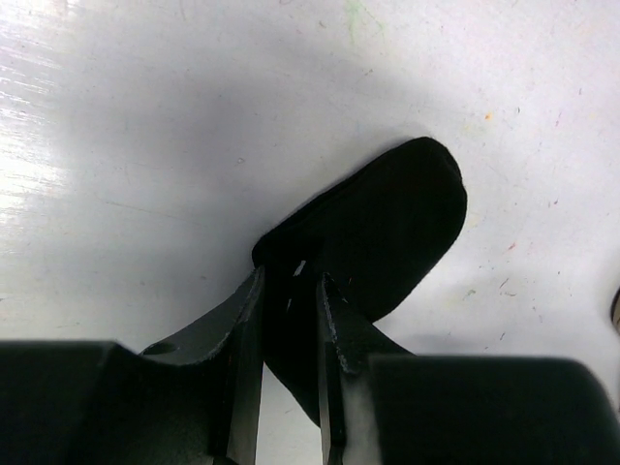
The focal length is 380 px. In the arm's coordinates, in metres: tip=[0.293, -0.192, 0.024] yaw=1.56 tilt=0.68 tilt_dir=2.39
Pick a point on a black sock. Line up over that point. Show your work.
Black sock: at (387, 214)
Where the gripper would land: (283, 269)
Offset right in the image ≈ 0.051 m
Offset up in the image ≈ 0.017 m
Image right, in the arm's axes = (cos(yaw), sin(yaw)) = (cos(1.56), sin(1.56)) = (0.011, 1.000)
Image up, in the arm's axes = (-sin(yaw), cos(yaw)) = (-1.000, 0.011)
Move = offset right × image right + offset up × image up = 0.051 × (0.011, 1.000) + 0.017 × (-1.000, 0.011) = (-0.016, 0.051) m
Goal = tip + move = (0.293, -0.192) + (-0.016, 0.051) = (0.277, -0.141) m
Distance to move = √((-0.016)² + 0.051²) = 0.053 m
Lined up before the move (within 0.02 m)? 0.053 ≥ 0.02, so no
